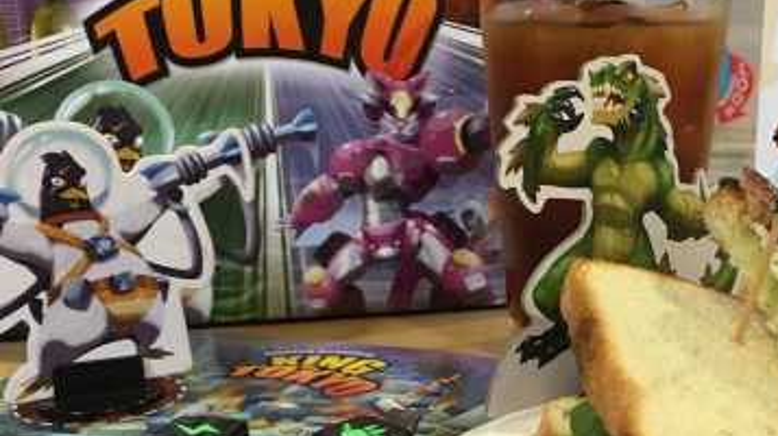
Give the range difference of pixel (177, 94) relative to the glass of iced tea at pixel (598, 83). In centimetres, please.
around 9.0 centimeters
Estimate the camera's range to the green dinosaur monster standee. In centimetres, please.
around 49.7 centimeters
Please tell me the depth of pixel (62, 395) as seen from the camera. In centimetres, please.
around 51.9 centimeters
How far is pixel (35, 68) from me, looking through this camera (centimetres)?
around 56.9 centimeters
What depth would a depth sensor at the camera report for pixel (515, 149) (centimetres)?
around 50.3 centimeters
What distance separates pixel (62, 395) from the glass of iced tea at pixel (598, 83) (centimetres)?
around 17.2 centimeters
